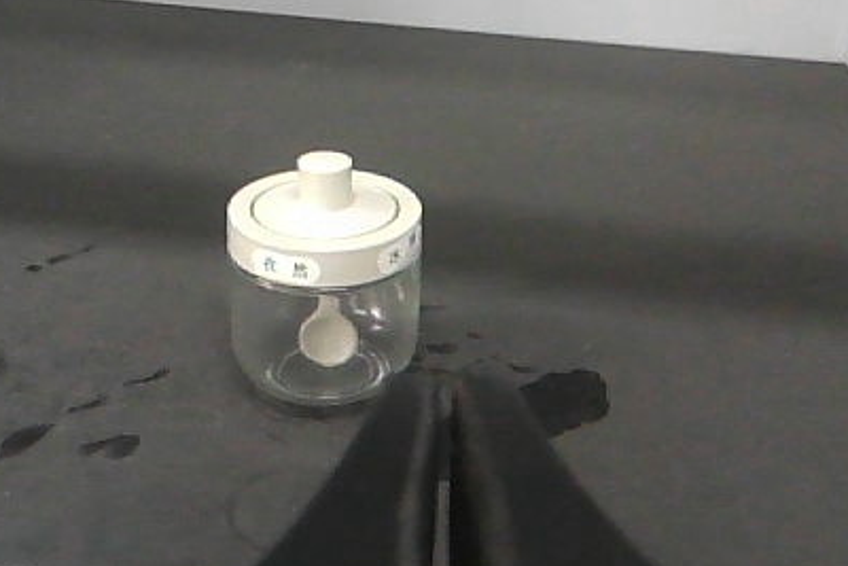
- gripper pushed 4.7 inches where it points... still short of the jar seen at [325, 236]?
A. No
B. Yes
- B
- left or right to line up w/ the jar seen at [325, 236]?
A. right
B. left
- B
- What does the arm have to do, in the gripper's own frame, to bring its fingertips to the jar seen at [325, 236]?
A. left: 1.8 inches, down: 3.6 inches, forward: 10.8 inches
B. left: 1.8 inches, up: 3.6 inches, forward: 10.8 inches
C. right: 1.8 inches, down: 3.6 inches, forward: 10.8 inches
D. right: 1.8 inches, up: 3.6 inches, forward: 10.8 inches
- A
